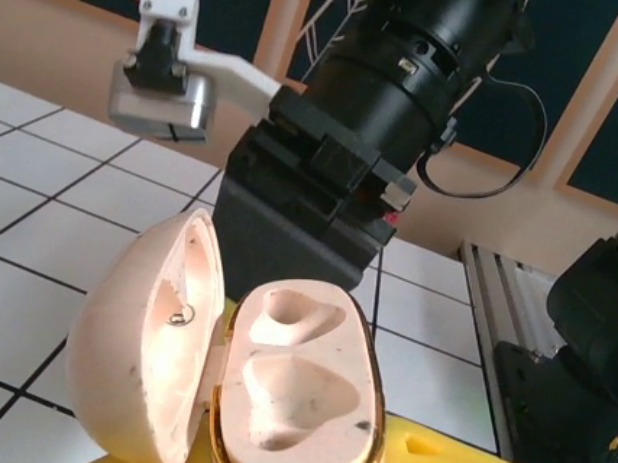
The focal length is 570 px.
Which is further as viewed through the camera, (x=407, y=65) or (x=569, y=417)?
(x=569, y=417)

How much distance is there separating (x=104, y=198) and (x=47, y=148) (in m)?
0.105

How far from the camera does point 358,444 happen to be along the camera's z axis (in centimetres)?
6.7

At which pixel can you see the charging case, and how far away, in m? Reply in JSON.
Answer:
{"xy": [294, 389], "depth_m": 0.079}

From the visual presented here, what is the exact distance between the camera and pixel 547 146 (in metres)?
0.663

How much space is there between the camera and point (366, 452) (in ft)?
0.218

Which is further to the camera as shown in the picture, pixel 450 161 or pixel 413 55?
pixel 450 161

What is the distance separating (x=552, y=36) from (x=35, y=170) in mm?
541

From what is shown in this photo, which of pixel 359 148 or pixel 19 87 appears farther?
pixel 19 87

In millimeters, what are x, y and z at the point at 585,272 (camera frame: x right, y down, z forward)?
(186, 28, 391)

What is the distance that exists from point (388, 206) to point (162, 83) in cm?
9.8

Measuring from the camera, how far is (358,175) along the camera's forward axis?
0.197m

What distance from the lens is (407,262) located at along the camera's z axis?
616mm

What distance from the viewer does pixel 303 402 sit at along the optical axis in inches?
3.08

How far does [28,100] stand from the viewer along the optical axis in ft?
2.113

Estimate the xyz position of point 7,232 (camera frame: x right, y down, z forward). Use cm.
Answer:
(-23.1, 0.0, 42.7)

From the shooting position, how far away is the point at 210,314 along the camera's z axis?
91 millimetres
